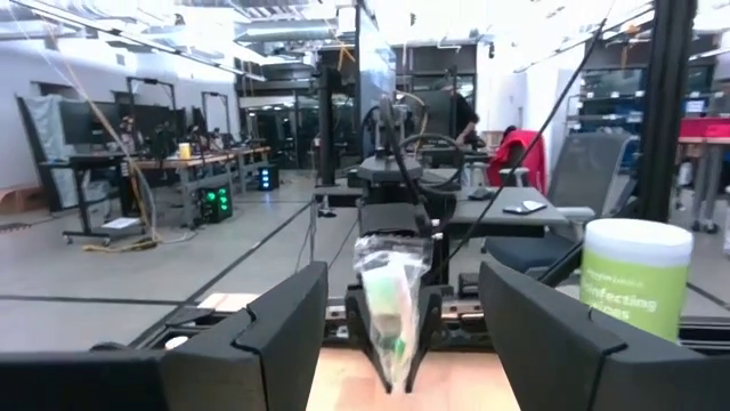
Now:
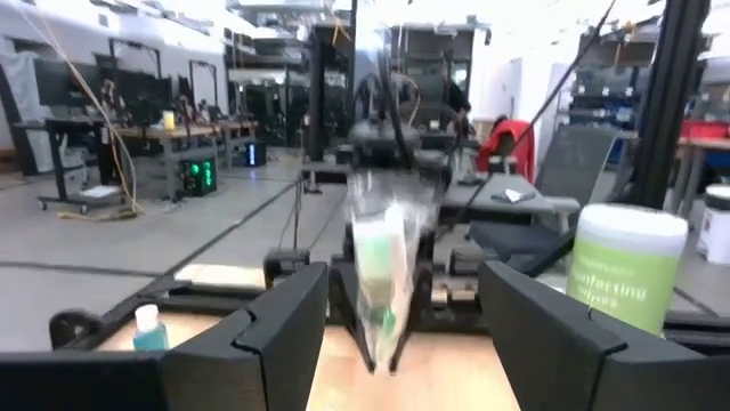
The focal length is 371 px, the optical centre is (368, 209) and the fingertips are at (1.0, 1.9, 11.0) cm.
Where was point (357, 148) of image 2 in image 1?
[366, 181]
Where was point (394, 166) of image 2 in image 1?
[400, 197]
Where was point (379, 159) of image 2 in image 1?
[386, 188]
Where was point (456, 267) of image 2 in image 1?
[465, 291]
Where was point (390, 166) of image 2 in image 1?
[397, 196]
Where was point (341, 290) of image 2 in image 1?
[357, 315]
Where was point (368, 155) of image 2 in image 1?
[376, 187]
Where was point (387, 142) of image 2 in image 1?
[393, 175]
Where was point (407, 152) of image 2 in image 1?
[412, 183]
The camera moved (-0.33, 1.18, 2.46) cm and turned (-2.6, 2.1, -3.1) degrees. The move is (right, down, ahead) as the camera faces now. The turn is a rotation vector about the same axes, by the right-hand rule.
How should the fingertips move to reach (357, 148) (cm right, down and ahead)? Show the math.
In image 1: (366, 181)
Lens distortion: small
With the camera's turn undone = (366, 181) rotated by (2.6, -2.1, 3.1) degrees = (354, 164)
Shift in y = 164 - 148 = 16 px
Pixels from centre = 164 - 209 = -45 px
Depth = (focal length * move down - pixels from centre * move ahead) / shift = (371 * 1.18 - (-45) * 2.46) / 16 = (437.78 - (-110.7)) / 16 = 548.48 / 16 = 34.3 cm
Right of the camera = (x - centre x) * depth / focal length = (357 - 368) * 34.3 / 371 = -1.0 cm
Down from the camera = (y - centre y) * depth / focal length = (148 - 209) * 34.3 / 371 = -5.6 cm
From the fingertips = (right, down, depth) - fingertips = (-1.0, -5.6, 34.3) - (1.0, 1.9, 11.0) = (-2.0, -7.5, 23.3) cm
Between the fingers? no
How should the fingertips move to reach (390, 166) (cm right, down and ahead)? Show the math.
In image 1: (397, 196)
Lens distortion: small, but the parallax is too slight for a reliable depth
Depth by eye ≈ 33.4 cm
Right of the camera = (x - centre x) * depth / focal length = (390 - 368) * 33.4 / 371 = 2.0 cm
Down from the camera = (y - centre y) * depth / focal length = (166 - 209) * 33.4 / 371 = -3.9 cm
From the fingertips = (right, down, depth) - fingertips = (2.0, -3.9, 33.4) - (1.0, 1.9, 11.0) = (1.0, -5.8, 22.4) cm
Between the fingers? no
